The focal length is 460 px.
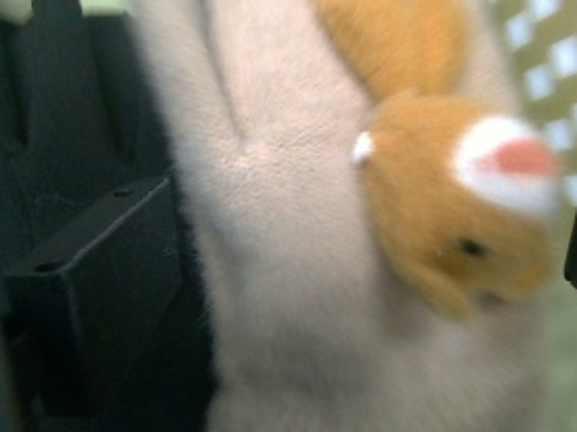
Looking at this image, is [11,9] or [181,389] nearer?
[181,389]

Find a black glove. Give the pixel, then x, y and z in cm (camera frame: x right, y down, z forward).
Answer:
[28,108], at (-6.9, -2.9, 13.0)

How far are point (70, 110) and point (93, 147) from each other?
12mm

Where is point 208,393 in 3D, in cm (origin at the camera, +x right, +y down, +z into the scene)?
(-1.8, 4.0, 10.7)

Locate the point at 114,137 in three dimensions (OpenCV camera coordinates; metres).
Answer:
(-0.045, -0.020, 0.124)

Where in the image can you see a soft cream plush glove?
[290,275]

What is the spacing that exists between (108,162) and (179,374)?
0.06 metres

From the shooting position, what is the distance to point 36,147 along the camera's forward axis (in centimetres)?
12.6

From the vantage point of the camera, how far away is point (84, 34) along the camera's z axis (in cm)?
12.9

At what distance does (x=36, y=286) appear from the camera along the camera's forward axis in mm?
68

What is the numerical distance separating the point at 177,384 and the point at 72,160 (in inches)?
2.46

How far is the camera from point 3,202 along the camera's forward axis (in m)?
0.12

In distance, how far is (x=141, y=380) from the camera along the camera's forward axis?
4.40 inches

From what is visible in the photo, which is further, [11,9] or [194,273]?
[11,9]

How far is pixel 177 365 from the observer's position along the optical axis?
107 mm

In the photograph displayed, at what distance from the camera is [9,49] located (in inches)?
5.47

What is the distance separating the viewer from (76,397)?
0.233ft
